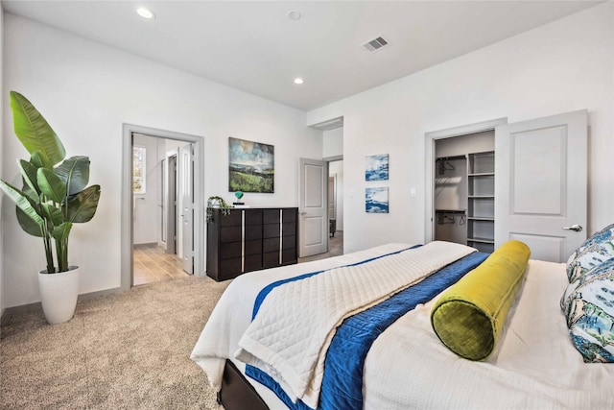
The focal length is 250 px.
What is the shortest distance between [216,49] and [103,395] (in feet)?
11.4

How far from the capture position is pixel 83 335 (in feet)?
7.09

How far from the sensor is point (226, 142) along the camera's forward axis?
4145 mm

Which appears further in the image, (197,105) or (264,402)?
(197,105)

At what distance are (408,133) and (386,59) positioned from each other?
1.08 m

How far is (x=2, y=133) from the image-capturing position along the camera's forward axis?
2480 mm

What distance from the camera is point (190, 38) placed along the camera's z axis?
2938 millimetres

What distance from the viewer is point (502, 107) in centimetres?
298

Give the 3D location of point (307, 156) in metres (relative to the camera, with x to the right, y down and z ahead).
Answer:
(0.01, -1.04, 5.36)

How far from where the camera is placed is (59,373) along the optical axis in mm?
1680

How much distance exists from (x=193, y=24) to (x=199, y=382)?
129 inches

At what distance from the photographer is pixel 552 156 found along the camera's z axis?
2.55 m

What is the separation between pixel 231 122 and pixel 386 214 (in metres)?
2.94

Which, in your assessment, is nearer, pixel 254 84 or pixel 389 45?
pixel 389 45

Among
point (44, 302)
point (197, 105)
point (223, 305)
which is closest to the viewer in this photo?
point (223, 305)

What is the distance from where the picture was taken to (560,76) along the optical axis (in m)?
2.61

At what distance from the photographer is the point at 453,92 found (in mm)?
3367

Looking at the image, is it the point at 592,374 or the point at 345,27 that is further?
the point at 345,27

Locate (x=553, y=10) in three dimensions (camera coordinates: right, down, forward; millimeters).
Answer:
(2414, -1911, 2479)

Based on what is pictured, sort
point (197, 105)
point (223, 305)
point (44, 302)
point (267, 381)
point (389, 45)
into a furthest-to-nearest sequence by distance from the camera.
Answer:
point (197, 105) > point (389, 45) > point (44, 302) > point (223, 305) > point (267, 381)

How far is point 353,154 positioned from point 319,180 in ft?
4.14

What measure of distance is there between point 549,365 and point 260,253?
3.75m

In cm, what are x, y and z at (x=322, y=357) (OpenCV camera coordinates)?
(5, 51, 85)
